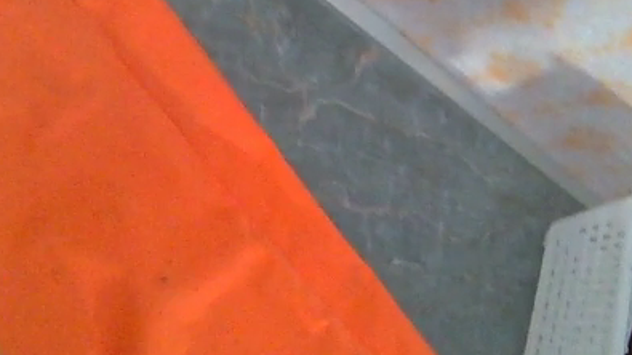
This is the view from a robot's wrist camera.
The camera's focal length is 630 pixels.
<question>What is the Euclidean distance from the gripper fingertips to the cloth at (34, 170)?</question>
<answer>Approx. 9.8 inches.</answer>
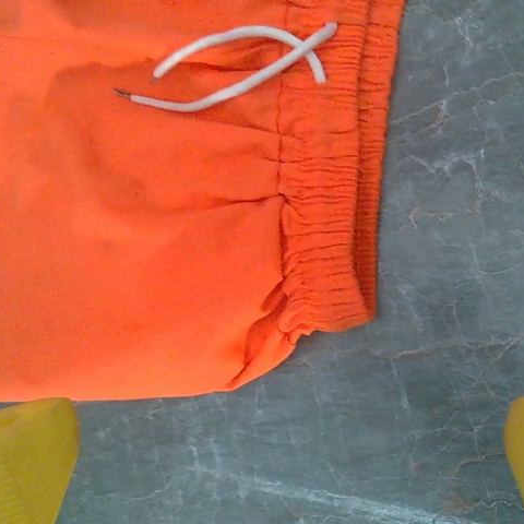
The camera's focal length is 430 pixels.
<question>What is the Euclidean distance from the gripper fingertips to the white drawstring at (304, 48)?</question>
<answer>Approx. 7.6 inches.</answer>
